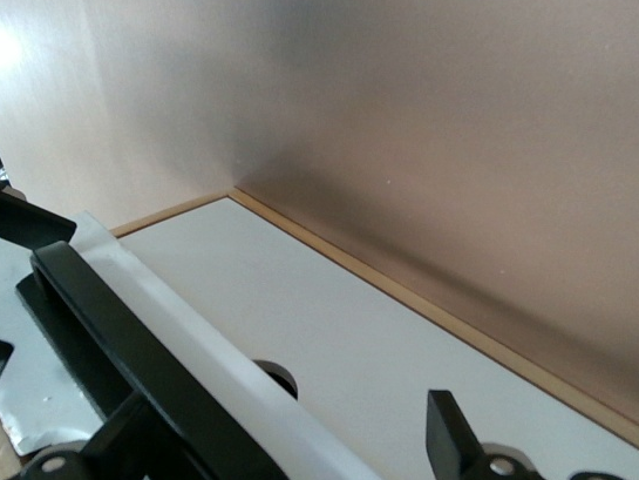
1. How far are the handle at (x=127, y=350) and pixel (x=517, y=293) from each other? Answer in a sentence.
The straight-line distance between the handle at (x=127, y=350) and pixel (x=517, y=293) is 16.6cm.
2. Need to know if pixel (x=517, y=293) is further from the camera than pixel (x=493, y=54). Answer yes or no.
Yes.
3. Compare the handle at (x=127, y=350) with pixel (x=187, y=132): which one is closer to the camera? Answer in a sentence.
Looking at the handle at (x=127, y=350) and pixel (x=187, y=132), what sits nearer the lens is the handle at (x=127, y=350).
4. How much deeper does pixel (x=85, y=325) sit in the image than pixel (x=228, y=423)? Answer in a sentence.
Relative to pixel (x=228, y=423), pixel (x=85, y=325) is further back by 2.8cm.
